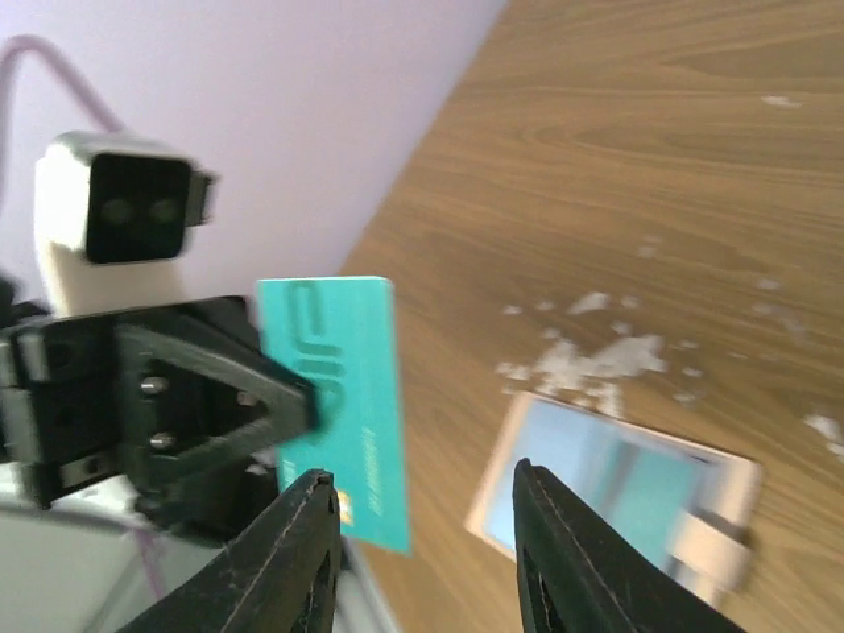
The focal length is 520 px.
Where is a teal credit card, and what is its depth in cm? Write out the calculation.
Position in the image: (330, 329)
Endpoints: (324, 279), (344, 534)
Span in pixels = √((344 - 324)² + (534 - 279)²) = 256 px
True span ≈ 8.5 cm
Depth = focal length × true span / span in pixels = 520 × 8.5 / 256 = 17.3 cm
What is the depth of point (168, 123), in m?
0.616
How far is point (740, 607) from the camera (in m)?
0.232
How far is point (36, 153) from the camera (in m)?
0.570
